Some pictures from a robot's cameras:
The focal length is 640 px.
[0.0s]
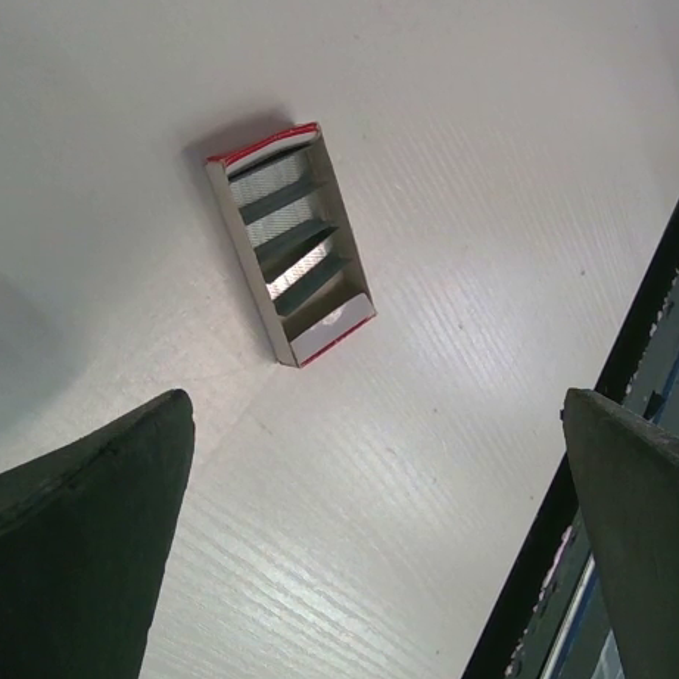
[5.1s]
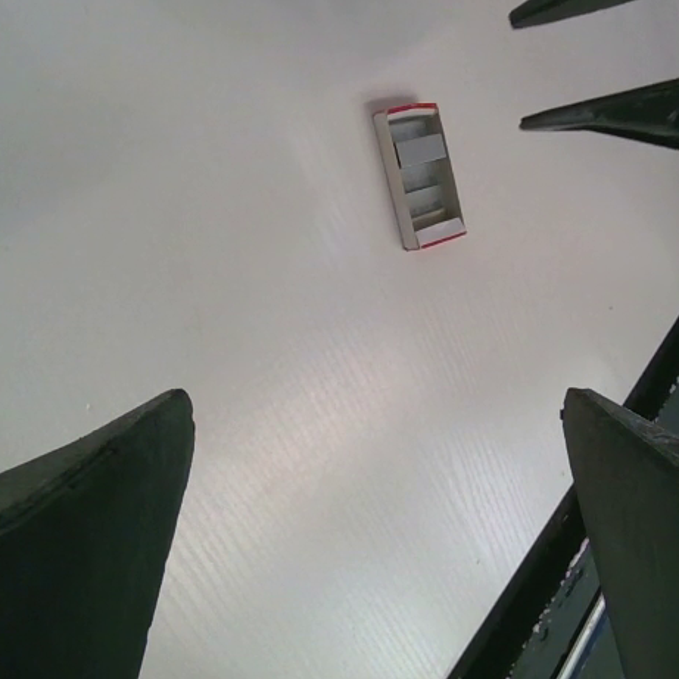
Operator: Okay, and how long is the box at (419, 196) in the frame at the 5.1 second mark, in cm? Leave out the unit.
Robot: 6.9
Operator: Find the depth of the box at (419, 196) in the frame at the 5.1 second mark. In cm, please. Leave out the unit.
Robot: 32.0
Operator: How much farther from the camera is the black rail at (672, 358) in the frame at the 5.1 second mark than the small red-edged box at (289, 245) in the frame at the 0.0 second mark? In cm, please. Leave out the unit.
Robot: 34.4
